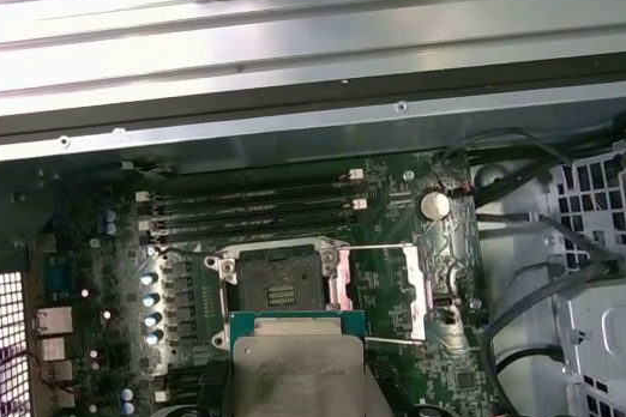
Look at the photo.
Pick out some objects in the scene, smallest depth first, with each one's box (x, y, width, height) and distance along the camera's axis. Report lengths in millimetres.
1. black cable: [477, 213, 138, 48], 292 mm
2. black cable: [441, 128, 131, 36], 323 mm
3. black CPU socket: [237, 253, 89, 59], 331 mm
4. black cable: [495, 345, 69, 28], 332 mm
5. black RAM slot: [155, 216, 202, 30], 335 mm
6. black RAM slot: [152, 200, 198, 29], 337 mm
7. black RAM slot: [148, 189, 213, 29], 338 mm
8. black RAM slot: [159, 173, 204, 27], 339 mm

